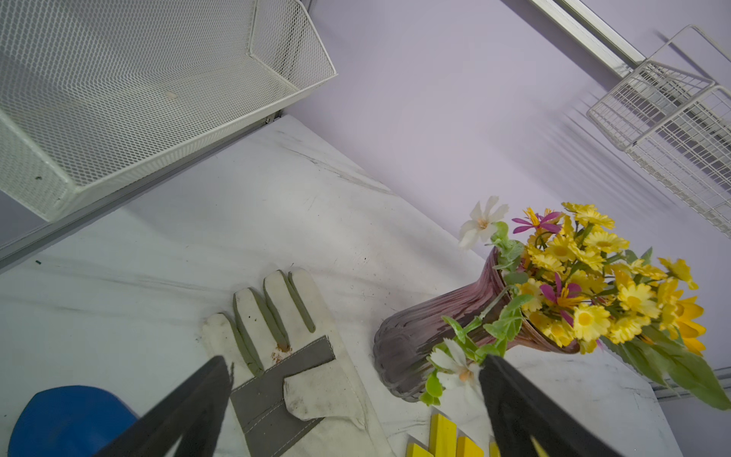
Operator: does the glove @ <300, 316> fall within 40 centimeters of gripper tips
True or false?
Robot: true
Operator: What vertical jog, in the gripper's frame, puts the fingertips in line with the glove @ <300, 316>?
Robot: down 16.1 centimeters
